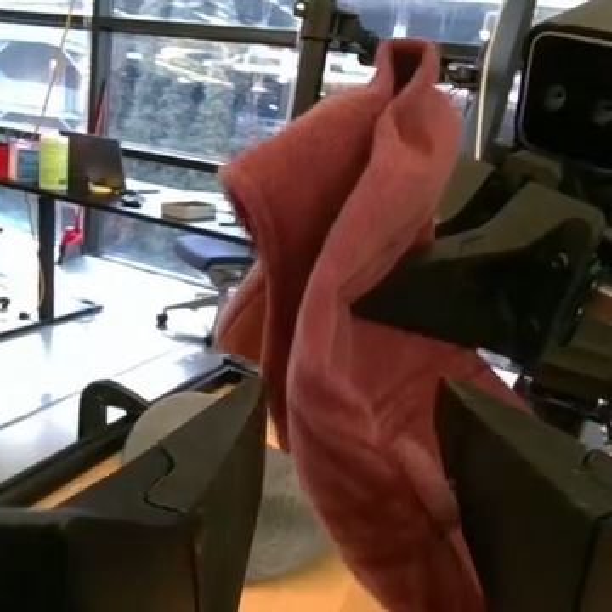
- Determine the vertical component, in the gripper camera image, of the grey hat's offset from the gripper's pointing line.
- I'd say 24.6 cm down.
